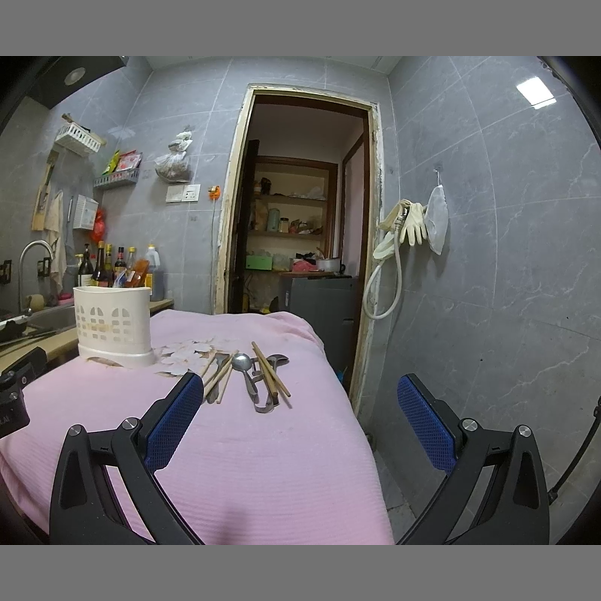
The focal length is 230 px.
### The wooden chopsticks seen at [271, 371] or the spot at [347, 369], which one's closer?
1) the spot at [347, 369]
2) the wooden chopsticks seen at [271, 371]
2

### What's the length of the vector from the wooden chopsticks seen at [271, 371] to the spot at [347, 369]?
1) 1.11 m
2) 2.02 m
1

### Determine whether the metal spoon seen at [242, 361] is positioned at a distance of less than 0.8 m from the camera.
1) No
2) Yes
2

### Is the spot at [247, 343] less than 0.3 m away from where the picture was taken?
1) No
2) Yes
1

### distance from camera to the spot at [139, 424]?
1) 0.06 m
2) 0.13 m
1

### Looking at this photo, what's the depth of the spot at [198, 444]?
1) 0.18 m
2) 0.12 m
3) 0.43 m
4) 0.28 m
1

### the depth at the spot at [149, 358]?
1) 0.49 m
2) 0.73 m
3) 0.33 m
3

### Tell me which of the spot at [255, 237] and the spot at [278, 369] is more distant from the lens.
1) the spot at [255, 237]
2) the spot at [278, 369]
1

